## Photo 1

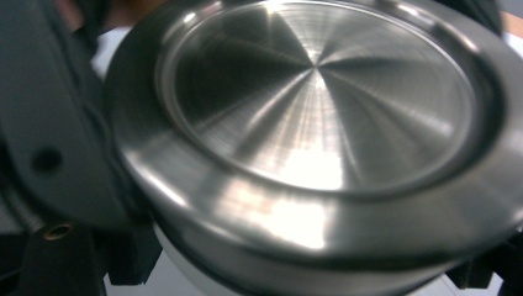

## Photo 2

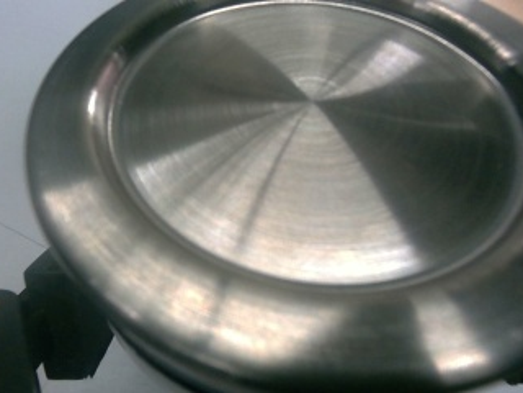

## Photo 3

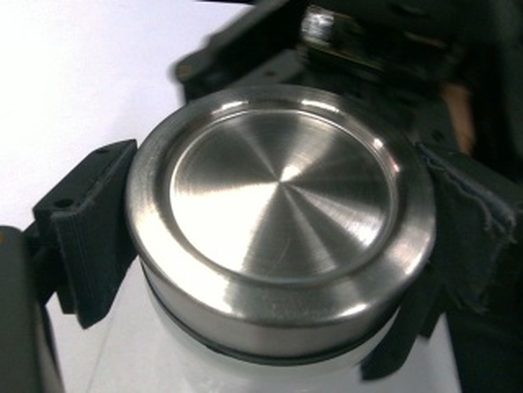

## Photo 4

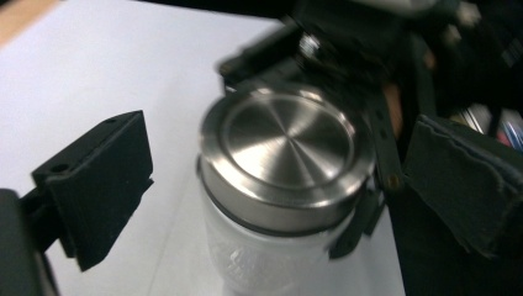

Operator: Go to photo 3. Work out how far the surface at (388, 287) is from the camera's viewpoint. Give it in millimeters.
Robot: about 74 mm
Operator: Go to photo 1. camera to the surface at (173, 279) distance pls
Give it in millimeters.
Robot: about 168 mm
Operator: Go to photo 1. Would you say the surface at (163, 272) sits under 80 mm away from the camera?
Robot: nope
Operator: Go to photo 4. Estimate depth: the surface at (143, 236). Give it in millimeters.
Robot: about 225 mm
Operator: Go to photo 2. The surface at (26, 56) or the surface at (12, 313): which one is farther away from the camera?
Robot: the surface at (26, 56)
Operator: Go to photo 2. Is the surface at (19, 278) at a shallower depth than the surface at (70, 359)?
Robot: nope
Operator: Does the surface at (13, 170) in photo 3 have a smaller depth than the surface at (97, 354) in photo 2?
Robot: nope
